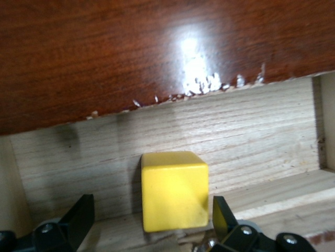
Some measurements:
The displacement from the fingertips to the yellow block near x=175, y=190 in the end-effector frame is 1.5 cm to the right, 1.5 cm up and 1.5 cm back.
